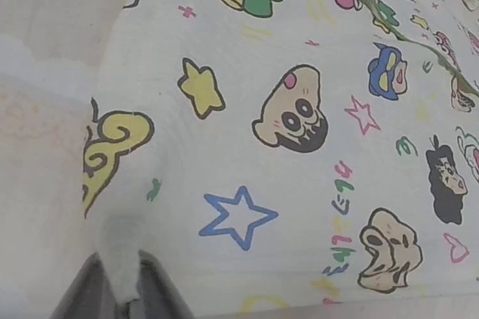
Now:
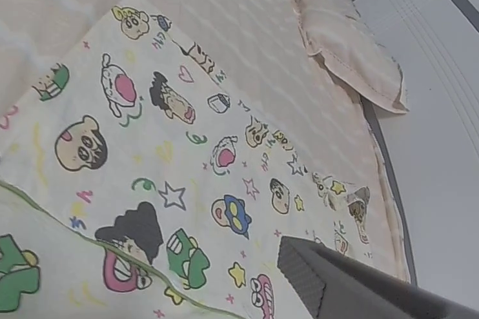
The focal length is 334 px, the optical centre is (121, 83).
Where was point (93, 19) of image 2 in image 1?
out of view
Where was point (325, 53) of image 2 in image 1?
out of view
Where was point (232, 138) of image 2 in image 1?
out of view
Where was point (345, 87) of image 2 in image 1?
out of view
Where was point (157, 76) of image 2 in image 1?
out of view
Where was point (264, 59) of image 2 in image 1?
out of view
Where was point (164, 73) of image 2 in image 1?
out of view
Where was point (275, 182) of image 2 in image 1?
out of view
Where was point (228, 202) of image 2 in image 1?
out of view
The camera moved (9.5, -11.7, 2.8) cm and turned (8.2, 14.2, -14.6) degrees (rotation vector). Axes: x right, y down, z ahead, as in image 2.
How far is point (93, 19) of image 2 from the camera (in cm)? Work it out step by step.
Same point in image 1: out of view, so can't triangulate
Estimated depth ~ 31.5 cm
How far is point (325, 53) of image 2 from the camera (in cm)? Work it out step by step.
Same point in image 1: out of view, so can't triangulate
Estimated depth ~ 72.8 cm
